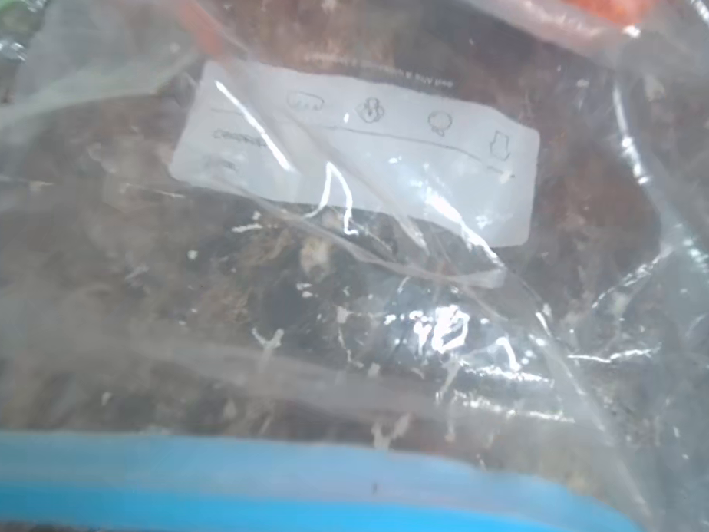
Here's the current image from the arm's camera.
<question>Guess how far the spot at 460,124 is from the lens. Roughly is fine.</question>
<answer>186 millimeters</answer>
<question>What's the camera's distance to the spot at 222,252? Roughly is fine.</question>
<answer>176 millimeters</answer>
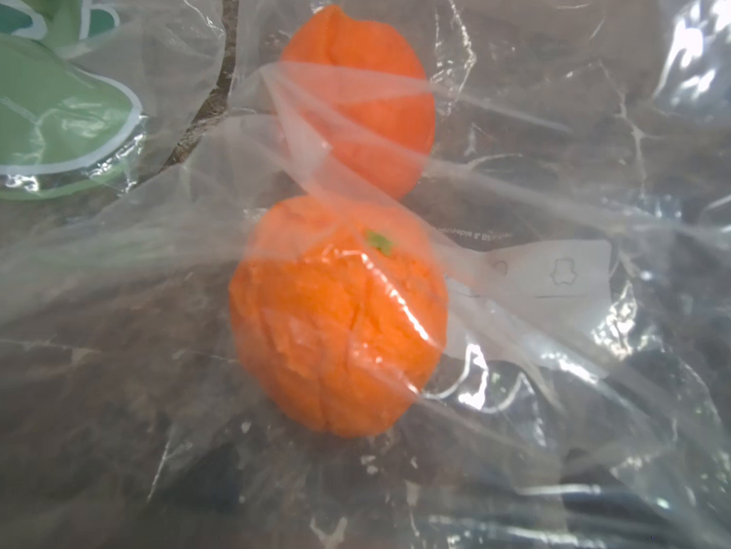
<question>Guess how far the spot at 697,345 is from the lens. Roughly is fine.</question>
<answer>140 millimeters</answer>
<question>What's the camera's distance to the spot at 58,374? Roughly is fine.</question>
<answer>119 millimeters</answer>
